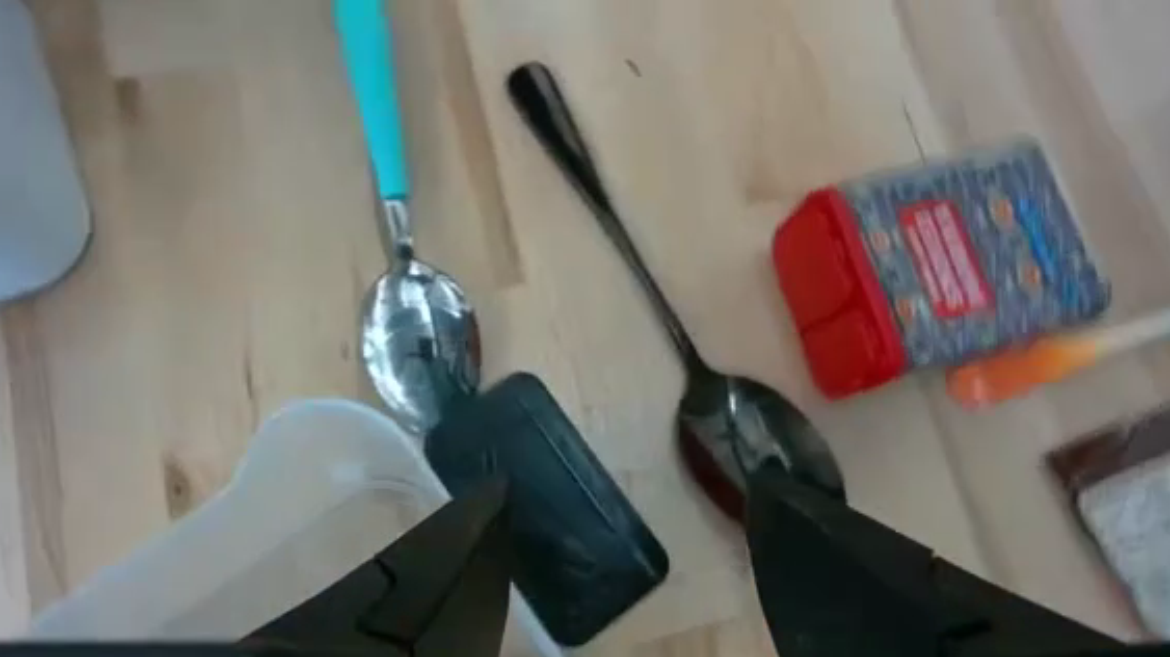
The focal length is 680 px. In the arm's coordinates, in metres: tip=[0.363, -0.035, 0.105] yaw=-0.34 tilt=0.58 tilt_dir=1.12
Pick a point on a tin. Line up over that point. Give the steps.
Tin: pixel (545, 516)
Spot straight below the gripper: (603, 507)
Error right in the image ≈ -0.012 m
Error up in the image ≈ -0.002 m
Image right, in the arm's axes = (cos(yaw), sin(yaw)) = (cos(-0.34), sin(-0.34)) = (0.943, -0.333)
Image up, in the arm's axes = (-sin(yaw), cos(yaw)) = (0.333, 0.943)
Move = error right × image right + error up × image up = -0.012 × (0.943, -0.333) + (-0.002) × (0.333, 0.943) = (-0.012, 0.002) m
Goal = tip + move = (0.363, -0.035) + (-0.012, 0.002) = (0.351, -0.033) m
Distance to move = √((-0.012)² + 0.002²) = 0.012 m
Already lined up (within 0.02 m)? 0.012 < 0.02, so yes
